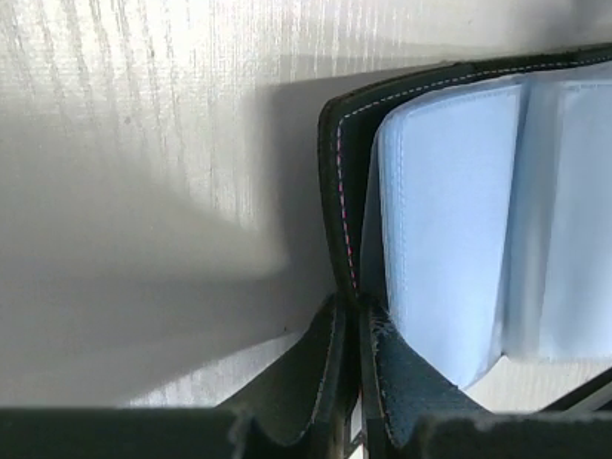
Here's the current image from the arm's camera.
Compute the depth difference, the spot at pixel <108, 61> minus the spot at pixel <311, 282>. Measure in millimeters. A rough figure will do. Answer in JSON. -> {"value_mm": -44}
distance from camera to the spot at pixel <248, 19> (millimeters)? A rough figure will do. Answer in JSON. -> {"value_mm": 118}
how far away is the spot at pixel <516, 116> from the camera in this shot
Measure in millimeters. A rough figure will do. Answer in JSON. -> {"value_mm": 150}
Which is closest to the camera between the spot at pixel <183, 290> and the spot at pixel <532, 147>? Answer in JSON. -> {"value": "spot at pixel <183, 290>"}
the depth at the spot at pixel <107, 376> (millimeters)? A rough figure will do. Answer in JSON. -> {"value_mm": 127}
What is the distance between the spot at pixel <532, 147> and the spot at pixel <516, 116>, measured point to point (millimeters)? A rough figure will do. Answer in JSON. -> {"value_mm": 10}
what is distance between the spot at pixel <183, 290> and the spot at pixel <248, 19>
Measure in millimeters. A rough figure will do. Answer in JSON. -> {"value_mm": 57}
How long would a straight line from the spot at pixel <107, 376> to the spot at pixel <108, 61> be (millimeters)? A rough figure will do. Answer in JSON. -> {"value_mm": 63}
